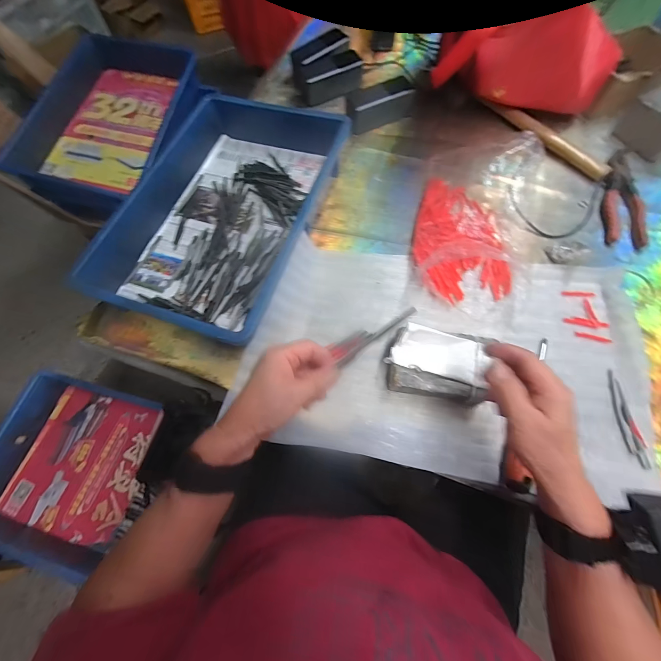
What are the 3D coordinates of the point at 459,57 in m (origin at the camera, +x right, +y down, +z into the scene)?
(0.188, -0.398, 0.443)

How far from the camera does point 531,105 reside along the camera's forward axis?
0.544 meters

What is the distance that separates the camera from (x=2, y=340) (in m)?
1.206

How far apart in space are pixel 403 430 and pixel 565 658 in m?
0.217

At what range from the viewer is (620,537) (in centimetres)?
22.2

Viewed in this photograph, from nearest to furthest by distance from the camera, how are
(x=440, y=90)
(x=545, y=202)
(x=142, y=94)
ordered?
(x=545, y=202), (x=440, y=90), (x=142, y=94)

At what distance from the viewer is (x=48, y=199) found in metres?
0.659

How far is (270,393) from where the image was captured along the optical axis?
0.830ft

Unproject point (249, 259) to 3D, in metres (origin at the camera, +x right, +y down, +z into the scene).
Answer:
(-0.131, -0.115, 0.491)

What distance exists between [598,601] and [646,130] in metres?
0.701

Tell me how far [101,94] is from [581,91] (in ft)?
3.355

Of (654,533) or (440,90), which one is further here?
(440,90)

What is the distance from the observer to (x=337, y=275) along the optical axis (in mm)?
477

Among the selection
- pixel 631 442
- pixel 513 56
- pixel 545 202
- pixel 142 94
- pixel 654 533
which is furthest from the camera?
pixel 142 94

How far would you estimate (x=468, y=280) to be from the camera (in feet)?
1.517

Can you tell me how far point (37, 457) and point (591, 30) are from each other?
4.196ft

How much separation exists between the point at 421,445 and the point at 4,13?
82.52 inches

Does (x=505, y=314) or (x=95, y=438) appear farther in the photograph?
(x=95, y=438)

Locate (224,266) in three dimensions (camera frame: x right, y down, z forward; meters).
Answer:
(-0.171, -0.103, 0.489)

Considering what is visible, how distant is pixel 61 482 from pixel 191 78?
89.0cm

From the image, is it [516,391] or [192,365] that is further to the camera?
[192,365]

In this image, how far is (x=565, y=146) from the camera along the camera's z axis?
539 millimetres

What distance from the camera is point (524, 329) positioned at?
427 millimetres
